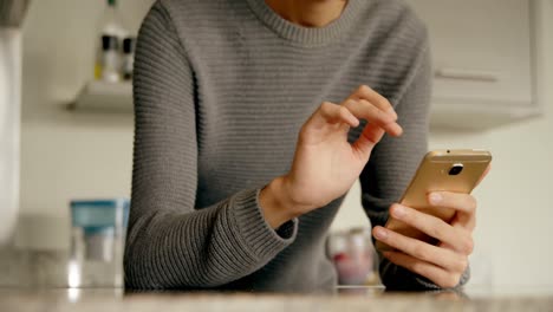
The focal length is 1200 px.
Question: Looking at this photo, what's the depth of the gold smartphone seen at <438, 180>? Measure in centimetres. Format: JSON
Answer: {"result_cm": 121.1}

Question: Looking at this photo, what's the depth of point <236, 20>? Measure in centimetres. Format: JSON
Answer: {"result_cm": 140.8}

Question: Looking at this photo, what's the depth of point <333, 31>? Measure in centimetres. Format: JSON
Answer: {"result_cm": 141.1}

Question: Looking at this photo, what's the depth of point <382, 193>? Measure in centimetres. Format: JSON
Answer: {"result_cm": 143.4}

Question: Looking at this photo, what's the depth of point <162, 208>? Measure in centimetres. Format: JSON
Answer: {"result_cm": 128.6}

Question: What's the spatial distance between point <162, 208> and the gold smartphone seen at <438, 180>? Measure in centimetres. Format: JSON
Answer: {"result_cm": 29.8}

